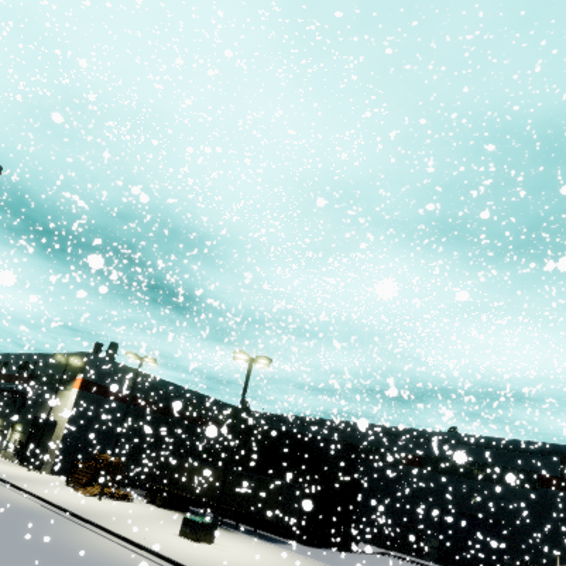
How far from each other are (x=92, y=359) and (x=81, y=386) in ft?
8.51

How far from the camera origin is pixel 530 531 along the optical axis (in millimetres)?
32998

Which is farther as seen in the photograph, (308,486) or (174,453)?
(174,453)

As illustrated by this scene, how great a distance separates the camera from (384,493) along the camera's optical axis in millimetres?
40419

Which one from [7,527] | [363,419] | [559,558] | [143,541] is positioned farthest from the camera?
[559,558]

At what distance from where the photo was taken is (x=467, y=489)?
36.7 m

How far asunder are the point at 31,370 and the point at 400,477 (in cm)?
3881

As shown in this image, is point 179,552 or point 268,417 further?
point 268,417

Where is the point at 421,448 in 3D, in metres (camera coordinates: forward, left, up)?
(40.51, -12.57, -15.57)

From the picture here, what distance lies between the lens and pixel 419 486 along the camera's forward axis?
39.0 metres

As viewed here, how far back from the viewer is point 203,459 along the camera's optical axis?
41.1 m

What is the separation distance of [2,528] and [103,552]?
162 inches

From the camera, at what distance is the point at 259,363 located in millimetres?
25362

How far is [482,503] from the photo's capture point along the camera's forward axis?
117ft

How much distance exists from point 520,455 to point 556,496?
147 inches

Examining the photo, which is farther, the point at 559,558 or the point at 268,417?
the point at 268,417

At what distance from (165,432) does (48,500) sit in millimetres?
20196

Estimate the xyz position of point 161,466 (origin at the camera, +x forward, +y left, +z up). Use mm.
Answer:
(37450, 10751, -16454)

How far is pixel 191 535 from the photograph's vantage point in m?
21.1

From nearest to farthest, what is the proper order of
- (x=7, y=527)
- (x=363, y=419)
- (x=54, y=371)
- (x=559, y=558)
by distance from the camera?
(x=363, y=419), (x=7, y=527), (x=559, y=558), (x=54, y=371)

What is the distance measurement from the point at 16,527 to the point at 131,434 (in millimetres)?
26182

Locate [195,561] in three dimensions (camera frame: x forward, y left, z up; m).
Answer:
(16.92, 3.58, -11.43)

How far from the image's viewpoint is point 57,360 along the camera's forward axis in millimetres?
42972
